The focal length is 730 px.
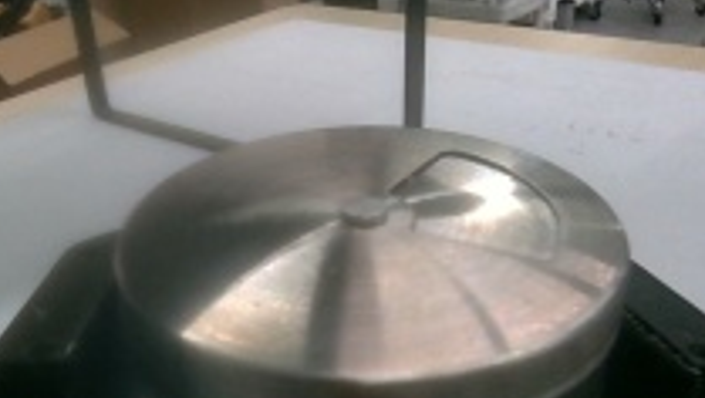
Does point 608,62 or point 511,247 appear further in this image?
point 608,62

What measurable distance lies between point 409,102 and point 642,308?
20.3cm

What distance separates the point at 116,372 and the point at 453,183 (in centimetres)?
4.3

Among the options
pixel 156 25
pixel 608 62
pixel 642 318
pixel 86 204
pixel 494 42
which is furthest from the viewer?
pixel 156 25

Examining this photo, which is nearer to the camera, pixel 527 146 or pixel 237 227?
pixel 237 227

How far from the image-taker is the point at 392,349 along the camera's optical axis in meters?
0.061

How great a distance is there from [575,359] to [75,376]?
0.046 m

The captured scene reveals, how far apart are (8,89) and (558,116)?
74.97 inches

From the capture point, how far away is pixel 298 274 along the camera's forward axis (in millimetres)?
69

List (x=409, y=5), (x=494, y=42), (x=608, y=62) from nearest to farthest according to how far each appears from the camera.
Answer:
(x=409, y=5), (x=608, y=62), (x=494, y=42)

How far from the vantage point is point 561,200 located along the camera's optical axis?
81mm

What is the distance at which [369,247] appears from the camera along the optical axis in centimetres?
7.3

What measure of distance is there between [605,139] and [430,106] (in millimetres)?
89

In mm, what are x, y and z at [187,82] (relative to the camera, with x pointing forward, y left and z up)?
(444, 101, 70)

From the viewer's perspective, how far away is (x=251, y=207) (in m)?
0.080

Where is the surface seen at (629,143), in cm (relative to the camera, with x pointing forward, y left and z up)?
(34.7, -12.2, 2.4)

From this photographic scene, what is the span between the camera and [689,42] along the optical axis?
2799 mm

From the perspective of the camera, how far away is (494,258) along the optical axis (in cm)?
7.2

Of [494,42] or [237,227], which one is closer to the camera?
[237,227]

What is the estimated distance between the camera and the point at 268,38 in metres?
0.526

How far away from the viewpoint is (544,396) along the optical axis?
0.209 ft

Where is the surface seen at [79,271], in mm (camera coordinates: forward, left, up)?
(82, 32, -8)

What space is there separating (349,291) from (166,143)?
312 millimetres
